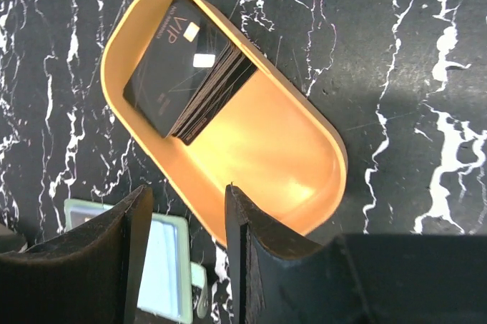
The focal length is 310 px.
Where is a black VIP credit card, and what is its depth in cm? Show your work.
Position in the image: (194, 68)
Edge pixels: (149, 44), (220, 108)
Size in the image = √((220 - 149)² + (108 - 44)²) = 96 px
Real size ≈ 7.0 cm
Depth = focal length × real size / size in the image = 310 × 7.0 / 96 = 22.6 cm
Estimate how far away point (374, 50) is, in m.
0.19
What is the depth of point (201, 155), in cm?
25.1
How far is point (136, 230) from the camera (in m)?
0.11
